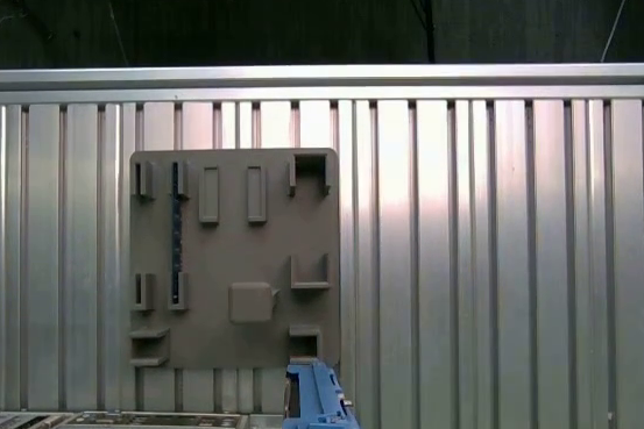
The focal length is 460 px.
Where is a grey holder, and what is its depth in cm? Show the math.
Location: (235, 230)
Opposite edges: (235, 150), (235, 367)
Apparent size = 367 - 150 = 217 px
Actual size: about 21.5 cm
Depth = focal length * actual size / apparent size = 460 * 21.5 / 217 = 45.6 cm
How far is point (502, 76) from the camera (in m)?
0.464
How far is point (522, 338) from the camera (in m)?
0.459
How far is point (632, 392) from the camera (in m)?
0.458
